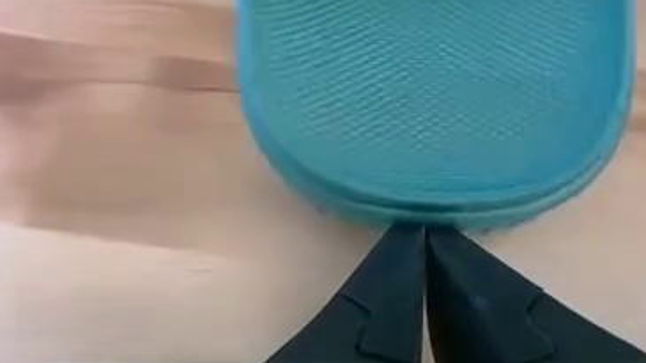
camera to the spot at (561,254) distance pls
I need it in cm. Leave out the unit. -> 11.5
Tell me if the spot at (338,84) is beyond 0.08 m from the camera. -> yes
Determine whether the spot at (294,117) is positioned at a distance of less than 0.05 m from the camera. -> no
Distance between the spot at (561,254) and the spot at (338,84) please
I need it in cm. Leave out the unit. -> 5.7
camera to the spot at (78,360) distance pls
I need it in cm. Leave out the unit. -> 12.0
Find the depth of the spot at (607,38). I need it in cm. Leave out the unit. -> 11.0
